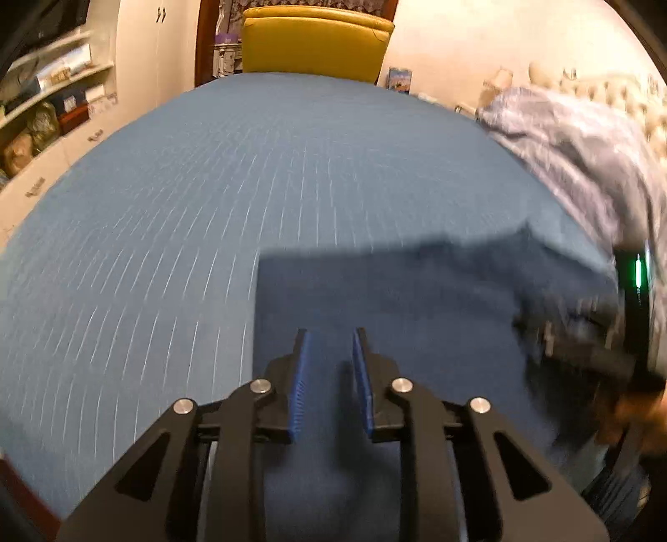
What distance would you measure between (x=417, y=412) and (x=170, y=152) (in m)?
0.438

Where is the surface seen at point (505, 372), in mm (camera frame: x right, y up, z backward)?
(138, -79, -161)

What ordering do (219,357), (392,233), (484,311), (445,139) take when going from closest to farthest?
1. (219,357)
2. (484,311)
3. (392,233)
4. (445,139)

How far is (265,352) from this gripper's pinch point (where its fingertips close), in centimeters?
4.9

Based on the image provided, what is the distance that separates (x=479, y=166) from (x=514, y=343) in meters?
0.503

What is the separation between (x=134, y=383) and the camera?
0.392ft

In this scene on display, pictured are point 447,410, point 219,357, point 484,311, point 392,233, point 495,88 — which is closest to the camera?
point 447,410

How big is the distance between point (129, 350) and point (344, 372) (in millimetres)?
151

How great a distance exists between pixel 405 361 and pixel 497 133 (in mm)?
1383

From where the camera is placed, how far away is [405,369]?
15.7 cm

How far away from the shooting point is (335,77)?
46.32 inches

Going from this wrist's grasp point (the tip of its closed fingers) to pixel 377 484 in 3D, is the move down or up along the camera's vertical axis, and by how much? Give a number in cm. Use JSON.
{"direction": "down", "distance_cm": 8.1}

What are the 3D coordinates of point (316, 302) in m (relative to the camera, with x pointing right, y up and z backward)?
(-0.012, -0.020, -0.181)

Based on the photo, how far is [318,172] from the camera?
318 millimetres

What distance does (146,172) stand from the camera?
26.9cm

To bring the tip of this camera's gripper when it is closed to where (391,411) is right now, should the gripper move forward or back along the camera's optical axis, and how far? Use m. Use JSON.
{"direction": "back", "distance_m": 0.062}

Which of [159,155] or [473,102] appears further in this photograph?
[473,102]

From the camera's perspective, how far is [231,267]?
196mm

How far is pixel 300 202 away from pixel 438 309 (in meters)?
0.175

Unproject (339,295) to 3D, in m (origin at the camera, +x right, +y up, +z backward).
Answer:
(0.004, -0.016, -0.188)

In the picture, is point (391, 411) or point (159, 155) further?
point (159, 155)

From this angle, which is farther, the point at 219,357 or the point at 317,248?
the point at 317,248

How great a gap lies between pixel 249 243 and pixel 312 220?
0.069 meters

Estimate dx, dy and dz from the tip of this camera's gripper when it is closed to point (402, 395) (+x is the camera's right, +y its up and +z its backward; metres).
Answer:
(0.021, -0.002, 0.060)

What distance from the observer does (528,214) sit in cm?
40.9

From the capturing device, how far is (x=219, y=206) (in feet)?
0.794

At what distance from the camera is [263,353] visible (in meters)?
0.152
